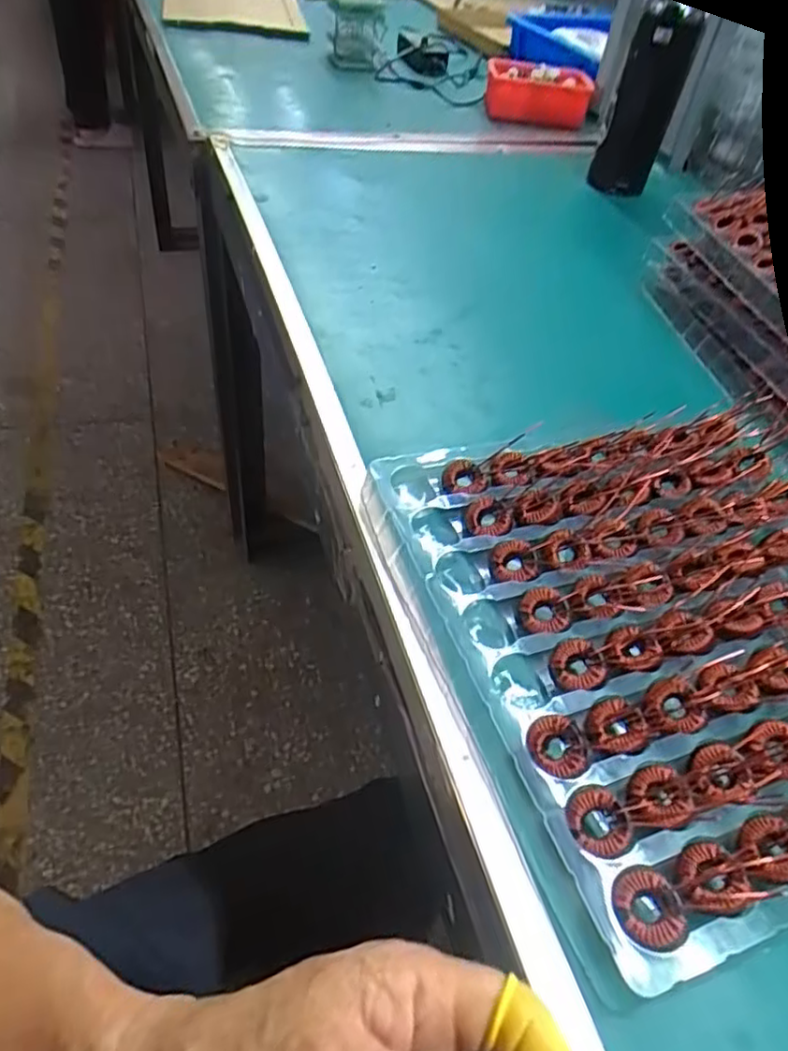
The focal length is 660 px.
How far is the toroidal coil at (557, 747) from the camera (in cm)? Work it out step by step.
Opposite edges: (558, 714), (558, 779)
Physical span: about 2.9 cm
Apparent span = 779 - 714 = 65 px
Depth = focal length * physical span / apparent span = 660 * 2.9 / 65 = 29.4 cm
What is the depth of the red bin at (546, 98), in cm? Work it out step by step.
Opposite edges: (485, 88), (592, 103)
Physical span: about 16.5 cm
Apparent span = sqrt((592 - 485)^2 + (103 - 88)^2) = 108 px
Depth = focal length * physical span / apparent span = 660 * 16.5 / 108 = 100.8 cm
